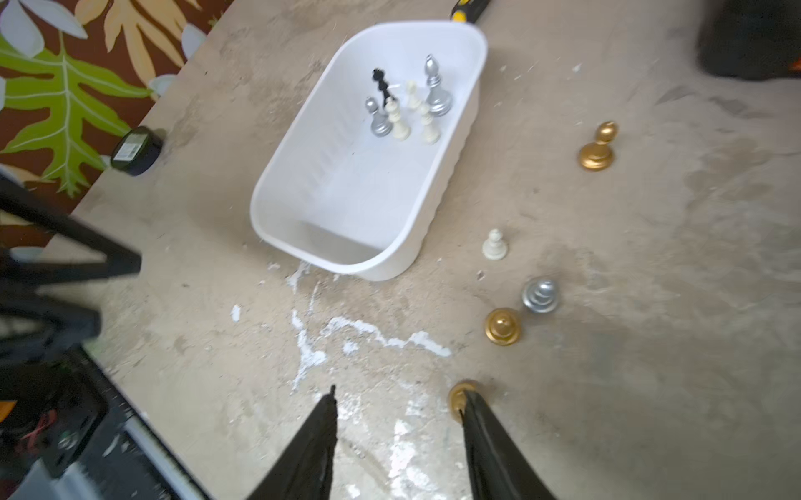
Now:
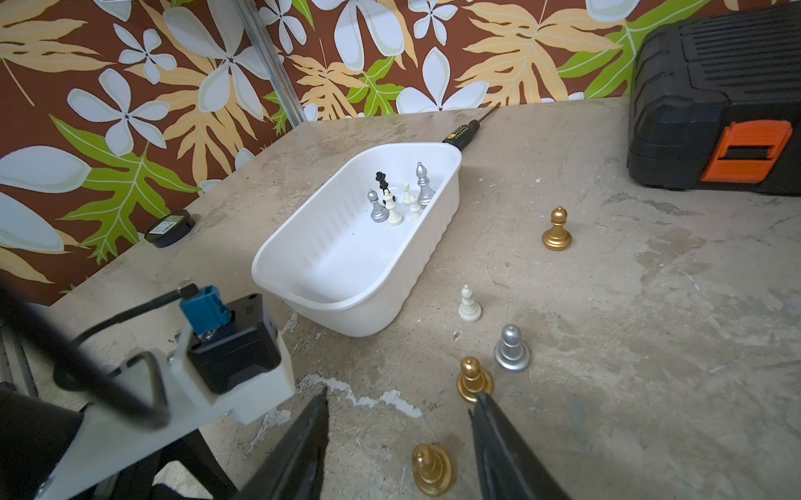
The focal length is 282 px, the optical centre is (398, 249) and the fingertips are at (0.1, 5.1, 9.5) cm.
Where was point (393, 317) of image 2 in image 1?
[414, 258]
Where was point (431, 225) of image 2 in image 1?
[451, 150]
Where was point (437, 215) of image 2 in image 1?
[458, 136]
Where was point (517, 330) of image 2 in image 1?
[551, 282]
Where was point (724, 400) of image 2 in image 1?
[747, 336]
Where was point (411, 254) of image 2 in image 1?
[431, 195]
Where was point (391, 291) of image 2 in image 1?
[412, 240]
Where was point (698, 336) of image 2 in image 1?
[737, 272]
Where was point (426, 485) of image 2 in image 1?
[459, 416]
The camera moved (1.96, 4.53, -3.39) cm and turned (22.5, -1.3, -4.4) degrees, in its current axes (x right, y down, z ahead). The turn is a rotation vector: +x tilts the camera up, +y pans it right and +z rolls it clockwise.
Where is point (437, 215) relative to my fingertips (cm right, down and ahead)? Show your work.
Same point in image 1: (458, 136)
Lens distortion: small, but non-square pixels can throw off triangulation
Depth by eye ≈ 28.9 cm
Right of the camera ≈ 4.0 cm
Down from the camera ≈ -3.3 cm
From the fingertips = (right, down, depth) − fingertips = (4.0, -3.3, 28.9) − (0.1, 5.1, 9.5) = (3.9, -8.4, 19.4) cm
Between the fingers? no
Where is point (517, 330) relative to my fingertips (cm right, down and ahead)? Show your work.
Same point in image 1: (551, 282)
Lens distortion: small
Corrected for the turn = (551, 282) rotated by (-22.5, 1.3, 4.4) degrees = (575, 423)
Parallax in y = 423 − 330 = 93 px
Pixels from centre = 423 − 249 = 174 px
Depth = (focal length × move down − pixels from centre × move ahead) / parallax = (282 × 4.53 − 174 × (-3.39)) / 93 = (1277.46 − (-589.86)) / 93 = 1867.32 / 93 = 20.1 cm
Right of the camera ≈ 8.5 cm
Down from the camera ≈ 5.4 cm
From the fingertips = (right, down, depth) − fingertips = (8.5, 5.4, 20.1) − (0.1, 5.1, 9.5) = (8.4, 0.3, 10.6) cm
Between the fingers? no
